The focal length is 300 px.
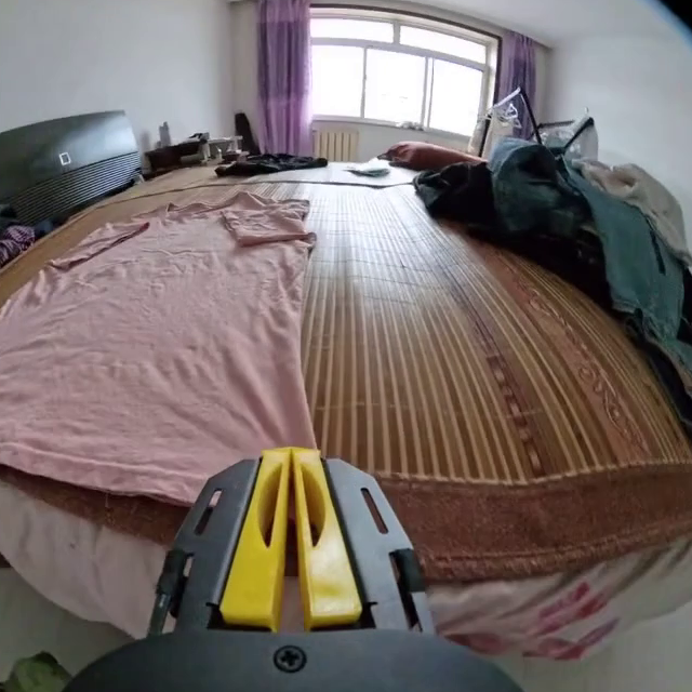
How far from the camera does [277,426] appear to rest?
422 millimetres

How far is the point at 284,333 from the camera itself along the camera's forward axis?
0.589 meters

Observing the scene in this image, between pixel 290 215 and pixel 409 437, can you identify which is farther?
pixel 290 215

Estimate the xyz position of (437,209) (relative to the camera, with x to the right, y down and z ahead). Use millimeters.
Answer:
(462, -684, 1465)

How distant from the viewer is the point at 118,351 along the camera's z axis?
51.2 cm

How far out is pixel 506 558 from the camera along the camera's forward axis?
29.3 cm

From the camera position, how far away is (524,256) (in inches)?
46.03

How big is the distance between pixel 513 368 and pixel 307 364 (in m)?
0.405

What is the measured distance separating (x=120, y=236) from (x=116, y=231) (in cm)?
10.1

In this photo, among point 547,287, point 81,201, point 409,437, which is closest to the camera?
point 409,437

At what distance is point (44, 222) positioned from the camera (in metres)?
1.400

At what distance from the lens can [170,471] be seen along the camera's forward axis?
0.335 meters

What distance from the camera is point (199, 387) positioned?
46.7 cm

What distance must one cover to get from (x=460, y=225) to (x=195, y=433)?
4.641ft

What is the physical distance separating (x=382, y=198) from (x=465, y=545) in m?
1.662

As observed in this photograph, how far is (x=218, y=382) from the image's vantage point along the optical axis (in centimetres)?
48.0

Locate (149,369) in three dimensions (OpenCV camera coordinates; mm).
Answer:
(-354, 28, 483)

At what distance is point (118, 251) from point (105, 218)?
2.410ft

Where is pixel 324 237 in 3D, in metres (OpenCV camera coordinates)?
(-0.061, -0.370, 1.029)

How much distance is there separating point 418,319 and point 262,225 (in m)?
0.715

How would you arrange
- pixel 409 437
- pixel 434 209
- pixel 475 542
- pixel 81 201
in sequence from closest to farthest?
pixel 475 542 → pixel 409 437 → pixel 434 209 → pixel 81 201
